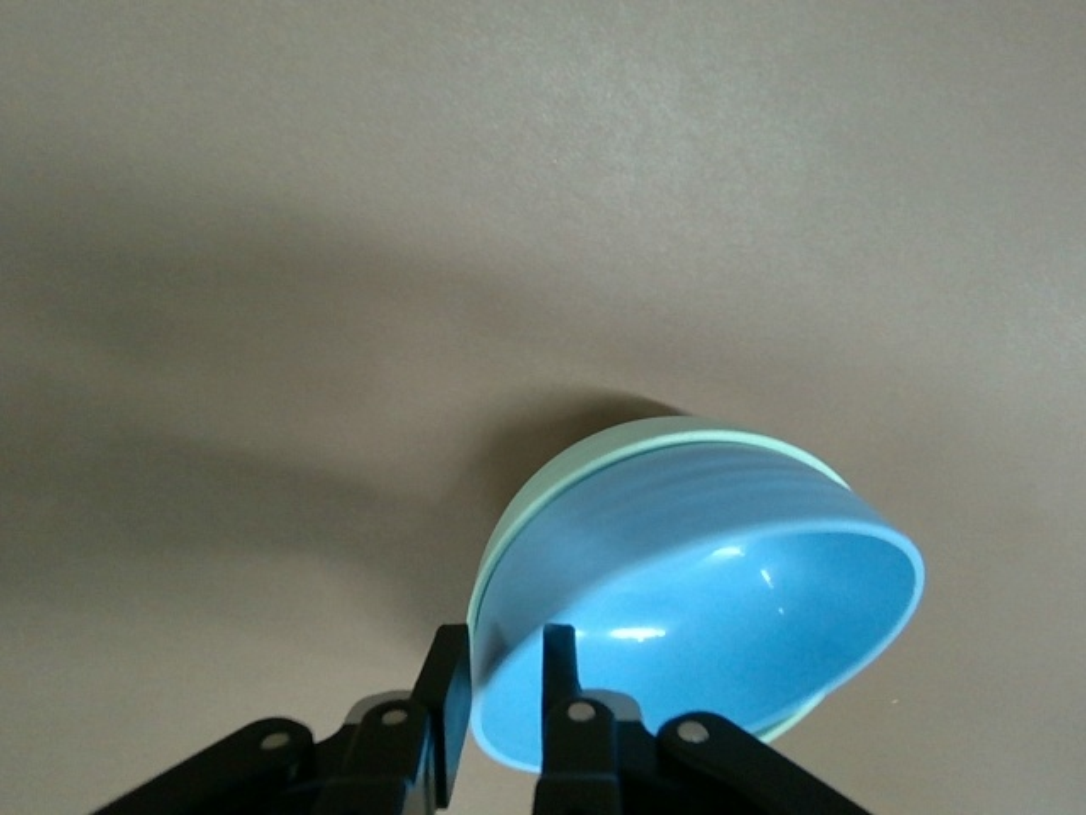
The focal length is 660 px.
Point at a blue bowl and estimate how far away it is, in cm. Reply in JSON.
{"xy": [725, 581], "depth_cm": 24.6}
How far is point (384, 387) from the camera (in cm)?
22.3
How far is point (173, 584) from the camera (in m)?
0.233
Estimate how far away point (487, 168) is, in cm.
20.6
